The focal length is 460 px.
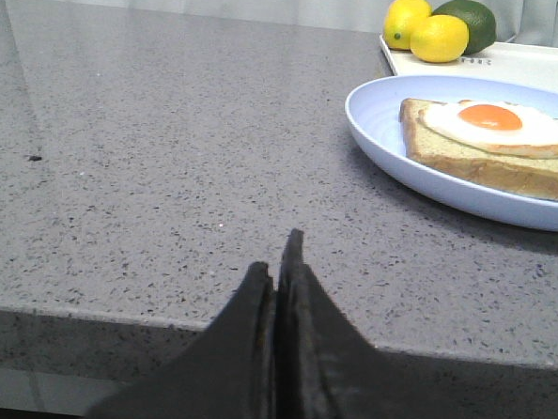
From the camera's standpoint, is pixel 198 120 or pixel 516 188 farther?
pixel 198 120

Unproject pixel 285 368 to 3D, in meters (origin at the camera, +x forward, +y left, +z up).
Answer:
(0.097, -0.001, -0.033)

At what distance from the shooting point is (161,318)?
0.188 meters

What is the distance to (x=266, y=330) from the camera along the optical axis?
94mm

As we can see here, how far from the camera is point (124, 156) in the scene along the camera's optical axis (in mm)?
305

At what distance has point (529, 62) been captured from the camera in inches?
24.25

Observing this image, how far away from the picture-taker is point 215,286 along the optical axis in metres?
0.207

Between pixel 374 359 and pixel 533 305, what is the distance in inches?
6.66

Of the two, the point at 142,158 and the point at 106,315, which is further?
the point at 142,158

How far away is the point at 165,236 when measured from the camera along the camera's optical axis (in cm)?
23.5

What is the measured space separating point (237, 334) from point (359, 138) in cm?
23.0

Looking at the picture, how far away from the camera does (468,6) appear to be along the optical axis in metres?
0.587

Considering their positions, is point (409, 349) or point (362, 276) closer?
point (409, 349)

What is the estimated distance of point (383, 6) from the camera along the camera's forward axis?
71.2 centimetres

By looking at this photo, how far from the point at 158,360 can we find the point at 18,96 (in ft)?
0.963

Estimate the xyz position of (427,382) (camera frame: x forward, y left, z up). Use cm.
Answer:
(18.7, -5.9, -6.9)

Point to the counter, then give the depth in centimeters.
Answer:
(152, 165), 29.8 centimeters

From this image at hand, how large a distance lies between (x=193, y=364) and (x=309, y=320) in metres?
0.024
